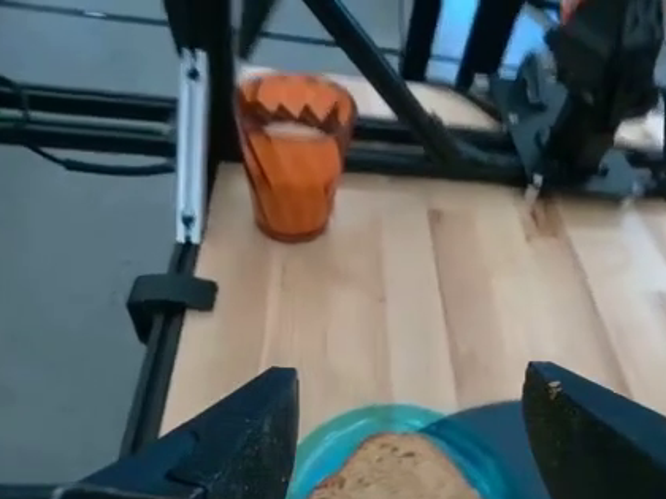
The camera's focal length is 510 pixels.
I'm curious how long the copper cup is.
~5.2in.
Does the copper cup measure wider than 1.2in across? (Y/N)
Y.
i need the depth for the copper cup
~16.0in.
